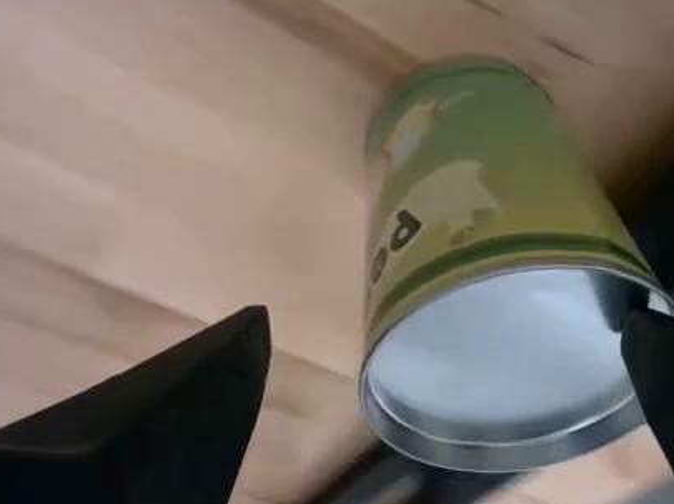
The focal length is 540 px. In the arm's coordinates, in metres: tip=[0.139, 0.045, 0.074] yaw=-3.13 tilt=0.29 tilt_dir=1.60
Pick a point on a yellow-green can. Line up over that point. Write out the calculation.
Yellow-green can: at (483, 247)
Where the gripper would land: (457, 324)
Gap right in the image ≈ 0.003 m
Gap up in the image ≈ 0.021 m
Image right, in the arm's axes = (cos(yaw), sin(yaw)) = (cos(-3.13), sin(-3.13)) = (-1.000, -0.012)
Image up, in the arm's axes = (-sin(yaw), cos(yaw)) = (0.012, -1.000)
Move = gap right × image right + gap up × image up = 0.003 × (-1.000, -0.012) + 0.021 × (0.012, -1.000) = (-0.003, -0.021) m
Goal = tip + move = (0.139, 0.045) + (-0.003, -0.021) = (0.136, 0.024) m
Length of the move = √((-0.003)² + (-0.021)²) = 0.021 m
Lined up before moving (within 0.02 m)? 0.021 ≥ 0.02, so no
